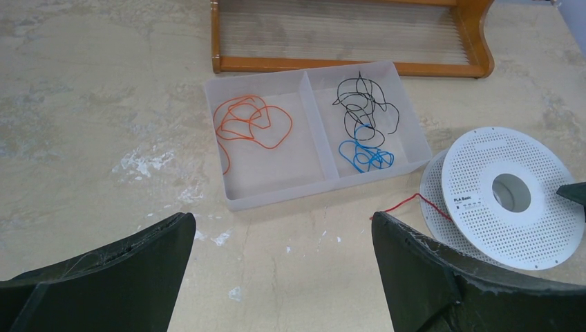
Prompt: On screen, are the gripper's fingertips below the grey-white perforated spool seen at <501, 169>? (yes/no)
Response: Yes.

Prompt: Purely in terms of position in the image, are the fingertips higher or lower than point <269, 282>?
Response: In the image, the fingertips appear higher than point <269, 282>.

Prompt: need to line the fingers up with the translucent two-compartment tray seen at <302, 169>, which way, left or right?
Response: Pretty sure it's right.

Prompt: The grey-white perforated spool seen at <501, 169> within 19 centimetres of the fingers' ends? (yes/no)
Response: no

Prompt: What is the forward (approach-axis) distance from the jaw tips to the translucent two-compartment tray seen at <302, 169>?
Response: Estimated 0.210 metres.

